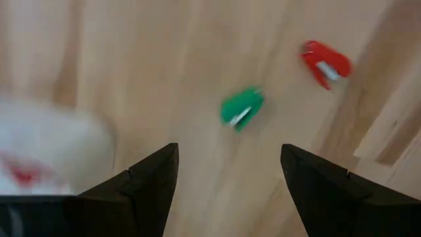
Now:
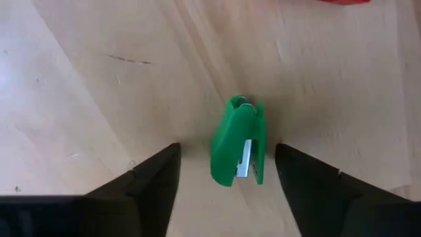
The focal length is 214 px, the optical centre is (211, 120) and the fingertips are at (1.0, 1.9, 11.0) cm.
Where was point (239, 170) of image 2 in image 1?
[233, 120]
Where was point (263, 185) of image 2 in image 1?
[239, 133]
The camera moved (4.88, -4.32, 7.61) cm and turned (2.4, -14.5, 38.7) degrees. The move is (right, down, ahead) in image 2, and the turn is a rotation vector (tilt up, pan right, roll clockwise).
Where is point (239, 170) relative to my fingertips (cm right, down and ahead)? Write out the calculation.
In image 1: (233, 120)
Lens distortion: small
With the camera's turn undone = (233, 120) rotated by (-2.4, 14.5, -38.7) degrees = (284, 96)
Shift in y = 96 - 170 = -74 px
Pixels from centre = 96 - 120 = -24 px
Depth = (focal length * move down - pixels from centre * move ahead) / shift = (214 * (-4.32) - (-24) * 7.61) / (-74) = (-924.48 - (-182.64)) / (-74) = -741.84 / (-74) = 10.0 cm
Right of the camera = (x - centre x) * depth / focal length = (239 - 211) * 10.0 / 214 = 1.3 cm
Down from the camera = (y - centre y) * depth / focal length = (170 - 120) * 10.0 / 214 = 2.3 cm
Offset = (right, down, depth) - fingertips = (1.3, 2.3, 10.0) - (1.0, 1.9, 11.0) = (0.3, 0.4, -1.0) cm
Between the fingers? yes
